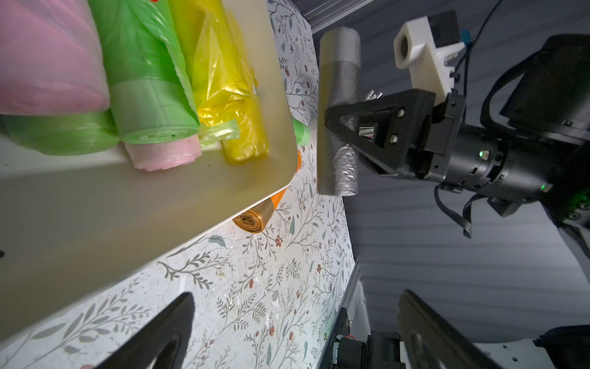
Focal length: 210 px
- For alignment with the green roll at (152, 101), what lateral step should the arm take? Measure in cm.
= left 7.7
- The grey roll at (341, 41), left or right of the fingertips, and how much? Measure in cm.
= right 4.1
- Compute the depth of the green roll at (152, 101) in camera coordinates. Measure in cm. Number only.
= 11.2
- up or down in the picture so the gripper points at the grey roll at (341, 41)
= up
- How deep is the grey roll at (341, 41) relative to the fingertips, in the gripper's pointing direction? Measure in cm. Number only.
= 15.3
